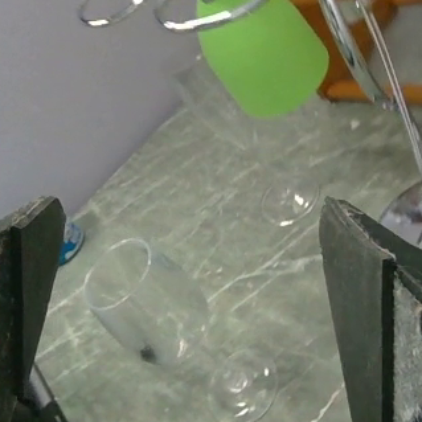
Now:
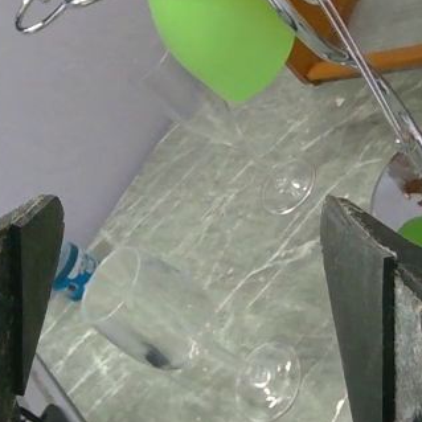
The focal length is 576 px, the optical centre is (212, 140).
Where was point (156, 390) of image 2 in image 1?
[127, 374]
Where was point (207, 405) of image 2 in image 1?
[177, 398]
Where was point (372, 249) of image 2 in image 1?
on the gripper
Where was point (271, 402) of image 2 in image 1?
[243, 409]
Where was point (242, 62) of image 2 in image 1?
[283, 79]
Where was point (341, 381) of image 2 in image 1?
[318, 400]
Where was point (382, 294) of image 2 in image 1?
on the gripper
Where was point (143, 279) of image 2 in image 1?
[151, 277]
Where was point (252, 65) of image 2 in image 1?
[291, 84]
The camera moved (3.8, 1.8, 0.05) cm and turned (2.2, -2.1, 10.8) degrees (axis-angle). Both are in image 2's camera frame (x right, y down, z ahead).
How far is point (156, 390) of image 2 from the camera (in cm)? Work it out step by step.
In image 1: (127, 374)
Lens distortion: small
Without the rotation = (127, 374) rotated by (-2.2, 2.1, -10.8) degrees = (195, 409)
Parallax in x = 195 - 156 = 39 px
Pixels from centre = 195 - 212 = -17 px
Depth = (focal length * move right - pixels from centre * move ahead) / parallax = (576 * 3.8 - (-17) * 0.05) / 39 = (2188.8 - (-0.85)) / 39 = 2189.65 / 39 = 56.1 cm
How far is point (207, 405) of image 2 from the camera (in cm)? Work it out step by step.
In image 1: (177, 398)
Lens distortion: small
Without the rotation = (177, 398) rotated by (-2.2, 2.1, -10.8) degrees = (250, 425)
Parallax in x = 250 - 207 = 43 px
Pixels from centre = 250 - 212 = 38 px
Depth = (focal length * move right - pixels from centre * move ahead) / parallax = (576 * 3.8 - 38 * 0.05) / 43 = (2188.8 - 1.9) / 43 = 2186.9 / 43 = 50.9 cm
